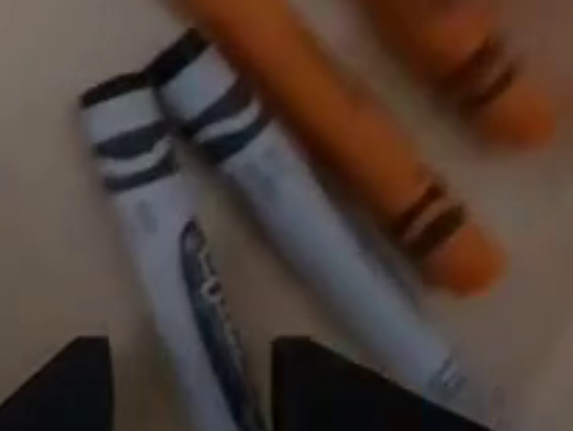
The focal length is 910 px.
> I'd like the distance from the camera to the surface at (294, 365). Report lengths in centimetres. Round it. Spell it out.
Ten centimetres.
> How far into the scene is the surface at (202, 138), counting from the camera? Report lengths in centimetres. Round it. Spell it out.
Eleven centimetres.
> Please determine how far apart the surface at (166, 146) and the grey-white crayon near (211, 337) are. Report lengths in centimetres. Round it. Spell it out.
Two centimetres.
> the camera and the grey-white crayon near (211, 337) less than 20 centimetres apart? Reply YES or NO.
YES.
